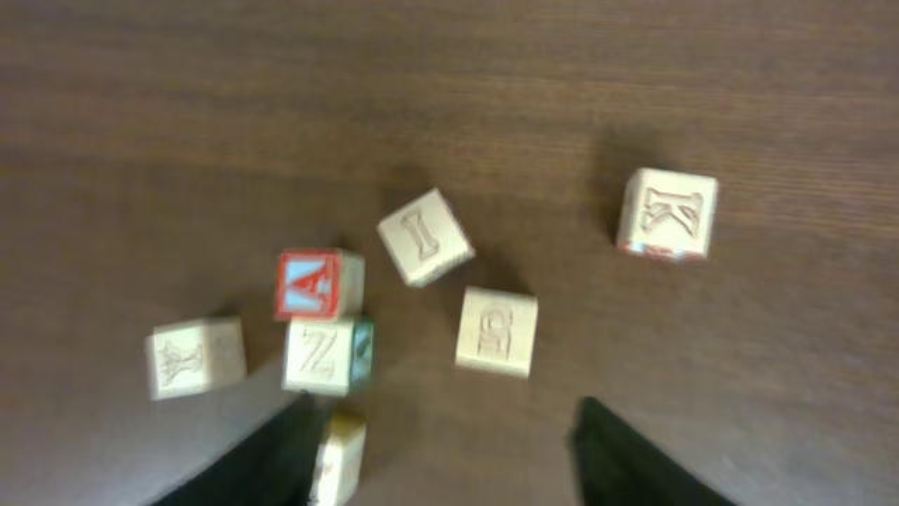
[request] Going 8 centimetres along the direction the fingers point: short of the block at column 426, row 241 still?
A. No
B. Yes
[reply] B
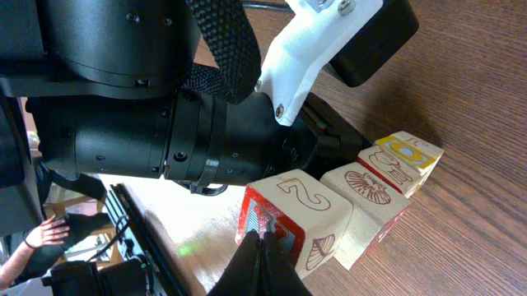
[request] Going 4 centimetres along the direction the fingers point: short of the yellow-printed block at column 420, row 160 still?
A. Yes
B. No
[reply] A
